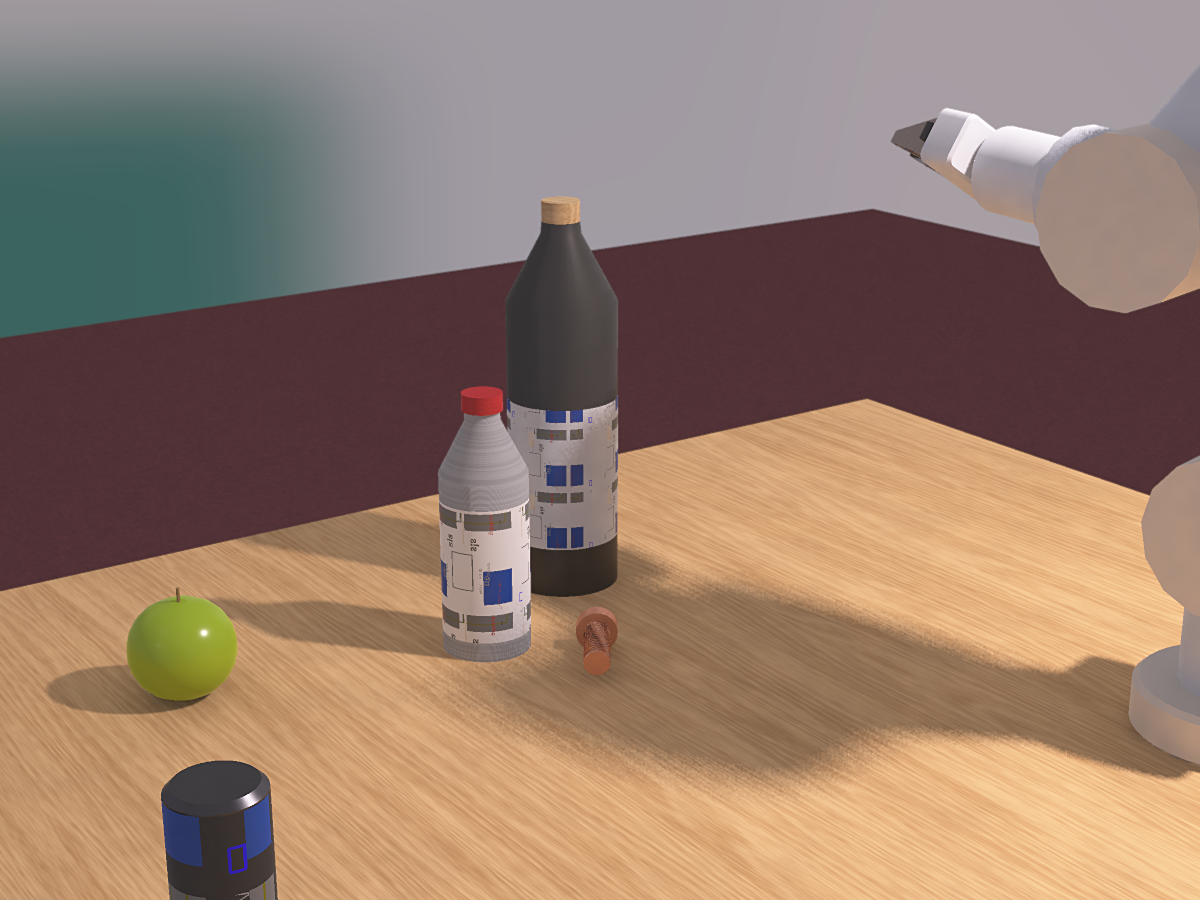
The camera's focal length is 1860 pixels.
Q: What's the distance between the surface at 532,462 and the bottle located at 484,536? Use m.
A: 0.13 m
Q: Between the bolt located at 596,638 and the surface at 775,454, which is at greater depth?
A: the surface at 775,454
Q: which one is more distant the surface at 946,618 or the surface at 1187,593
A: the surface at 946,618
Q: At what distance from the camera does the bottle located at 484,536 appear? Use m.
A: 1.34 m
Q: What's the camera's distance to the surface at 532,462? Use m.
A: 1.46 m
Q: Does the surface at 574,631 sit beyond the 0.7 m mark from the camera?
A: yes
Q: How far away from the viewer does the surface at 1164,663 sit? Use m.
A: 1.28 m
